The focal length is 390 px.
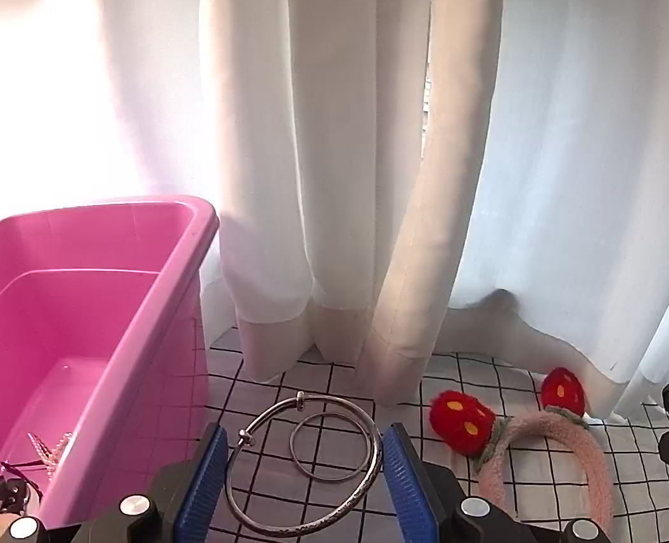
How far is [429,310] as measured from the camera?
0.283m

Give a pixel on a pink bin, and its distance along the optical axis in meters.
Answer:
[153,214], 0.277 meters

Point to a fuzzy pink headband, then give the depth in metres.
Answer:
[590,461], 0.280 metres

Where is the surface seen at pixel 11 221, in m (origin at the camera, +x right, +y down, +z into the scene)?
(-0.298, -0.063, 0.271)

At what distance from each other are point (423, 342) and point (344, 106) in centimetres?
18.8

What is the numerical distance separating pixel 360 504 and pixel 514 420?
0.158 metres

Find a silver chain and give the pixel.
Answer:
[51,449]

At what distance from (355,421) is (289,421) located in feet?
0.196

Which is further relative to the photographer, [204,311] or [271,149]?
[204,311]

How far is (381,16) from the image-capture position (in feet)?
0.739

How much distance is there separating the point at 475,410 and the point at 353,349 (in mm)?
132

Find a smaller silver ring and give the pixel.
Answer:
(329,447)

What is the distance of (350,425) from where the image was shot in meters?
0.326

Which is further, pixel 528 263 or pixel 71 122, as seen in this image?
pixel 528 263

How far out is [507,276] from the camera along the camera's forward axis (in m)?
0.361

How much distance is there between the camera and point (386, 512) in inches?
10.08

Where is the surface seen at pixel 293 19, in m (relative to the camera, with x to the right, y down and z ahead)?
(-0.024, -0.176, 0.227)

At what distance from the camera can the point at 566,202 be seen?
0.294m

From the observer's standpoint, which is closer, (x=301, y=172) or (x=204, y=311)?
(x=301, y=172)

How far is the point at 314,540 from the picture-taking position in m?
0.233

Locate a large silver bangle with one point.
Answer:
[305, 530]

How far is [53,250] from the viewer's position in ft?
0.958
